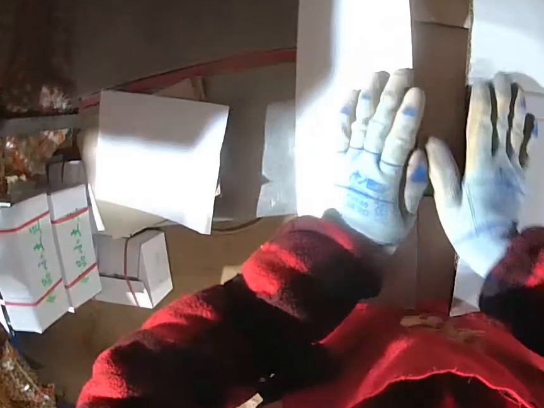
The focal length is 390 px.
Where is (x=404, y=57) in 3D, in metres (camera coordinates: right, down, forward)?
(0.103, -0.119, 0.282)

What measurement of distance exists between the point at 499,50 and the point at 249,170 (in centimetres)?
38.5

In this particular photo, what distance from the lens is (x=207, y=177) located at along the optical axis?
55.6 cm

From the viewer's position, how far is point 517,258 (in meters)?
0.256

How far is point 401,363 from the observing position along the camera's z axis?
19.7 centimetres

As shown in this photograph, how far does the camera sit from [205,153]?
1.812 ft

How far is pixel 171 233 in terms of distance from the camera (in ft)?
4.886

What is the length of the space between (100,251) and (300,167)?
1218 millimetres

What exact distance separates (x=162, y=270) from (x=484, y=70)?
141.1cm

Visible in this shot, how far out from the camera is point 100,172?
24.83 inches

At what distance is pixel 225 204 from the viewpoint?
60.3 cm

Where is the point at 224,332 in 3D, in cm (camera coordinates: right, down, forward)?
(-4.0, 10.0, 29.4)

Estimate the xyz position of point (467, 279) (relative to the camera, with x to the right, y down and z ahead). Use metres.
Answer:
(0.187, 0.075, 0.335)

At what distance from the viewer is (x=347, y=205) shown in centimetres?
31.7

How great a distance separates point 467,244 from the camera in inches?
11.20
